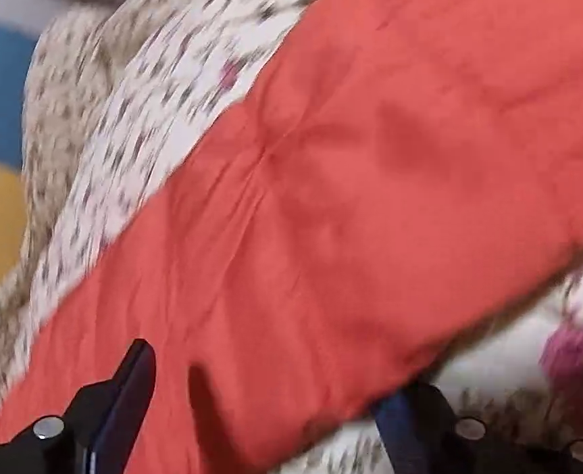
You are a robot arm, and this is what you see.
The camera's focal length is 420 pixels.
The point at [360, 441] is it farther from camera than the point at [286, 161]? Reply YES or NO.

NO

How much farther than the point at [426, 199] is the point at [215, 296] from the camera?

Roughly 57 millimetres

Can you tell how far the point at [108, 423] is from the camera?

Roughly 78 millimetres

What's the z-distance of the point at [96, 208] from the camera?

Roughly 393 millimetres

